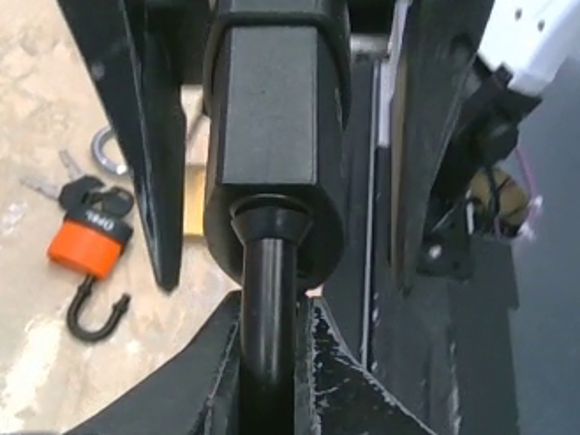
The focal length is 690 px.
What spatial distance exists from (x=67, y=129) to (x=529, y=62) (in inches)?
13.68

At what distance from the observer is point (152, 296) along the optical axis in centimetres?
47.6

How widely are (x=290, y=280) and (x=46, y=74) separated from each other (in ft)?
1.68

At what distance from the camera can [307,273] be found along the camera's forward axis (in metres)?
0.12

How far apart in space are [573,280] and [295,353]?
0.53 metres

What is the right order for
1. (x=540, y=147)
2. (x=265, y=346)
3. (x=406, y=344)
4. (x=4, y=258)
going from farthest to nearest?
(x=540, y=147) > (x=406, y=344) > (x=4, y=258) > (x=265, y=346)

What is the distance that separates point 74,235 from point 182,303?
0.281 ft

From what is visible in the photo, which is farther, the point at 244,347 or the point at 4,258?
the point at 4,258

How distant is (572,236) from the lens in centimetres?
61.5

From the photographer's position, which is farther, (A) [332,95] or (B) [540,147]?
(B) [540,147]

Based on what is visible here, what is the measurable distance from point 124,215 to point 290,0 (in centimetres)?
38.7

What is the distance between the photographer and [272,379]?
0.342 ft

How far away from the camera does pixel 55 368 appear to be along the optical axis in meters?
0.43

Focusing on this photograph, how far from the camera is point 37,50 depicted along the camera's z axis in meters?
0.58

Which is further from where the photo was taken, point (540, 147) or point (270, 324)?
point (540, 147)

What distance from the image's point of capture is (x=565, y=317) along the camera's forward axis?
55.5 centimetres

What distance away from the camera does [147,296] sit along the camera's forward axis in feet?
1.56

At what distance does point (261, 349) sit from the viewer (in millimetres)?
106

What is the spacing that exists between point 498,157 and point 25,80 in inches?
14.86

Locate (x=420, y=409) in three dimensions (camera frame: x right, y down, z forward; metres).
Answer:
(0.090, 0.132, 0.475)

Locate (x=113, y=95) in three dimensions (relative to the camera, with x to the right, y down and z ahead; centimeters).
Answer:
(-5.0, -3.5, 19.8)

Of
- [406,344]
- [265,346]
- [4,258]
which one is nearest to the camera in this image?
[265,346]

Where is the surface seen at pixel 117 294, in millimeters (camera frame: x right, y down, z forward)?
(-116, 52, 469)
